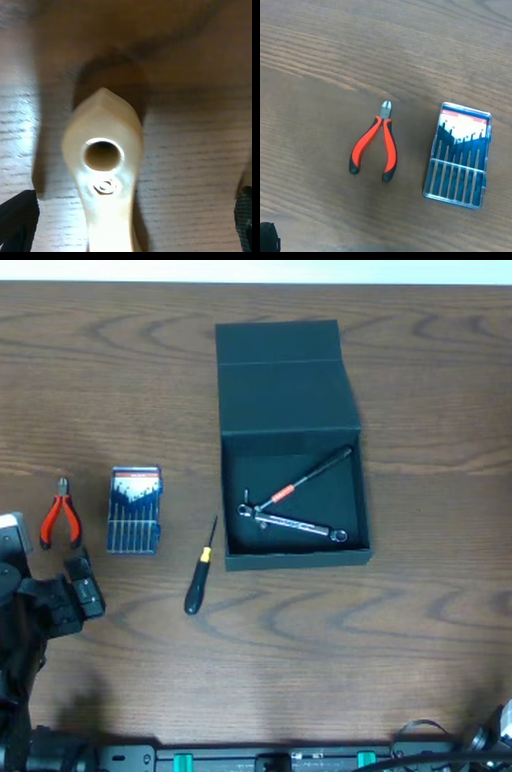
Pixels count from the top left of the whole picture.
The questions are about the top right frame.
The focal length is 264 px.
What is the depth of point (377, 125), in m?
0.338
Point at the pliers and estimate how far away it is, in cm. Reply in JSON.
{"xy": [390, 148], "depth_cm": 32.7}
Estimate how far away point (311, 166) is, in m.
0.316
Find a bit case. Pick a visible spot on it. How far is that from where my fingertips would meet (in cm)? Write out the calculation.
Where the fingertips would meet: at (404, 238), depth ≈ 9.5 cm
Bit case: at (459, 155), depth ≈ 33.2 cm
Ahead = object depth - fingertip depth = 33.2 - 9.5 = 23.7 cm
Right of the fingertips ≈ 6.7 cm
Down from the fingertips ≈ -2.2 cm
Distance = sqrt(ahead^2 + right^2 + down^2) = sqrt(23.7^2 + 6.7^2 + (-2.2)^2) = 24.7 cm
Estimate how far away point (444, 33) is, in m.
0.426
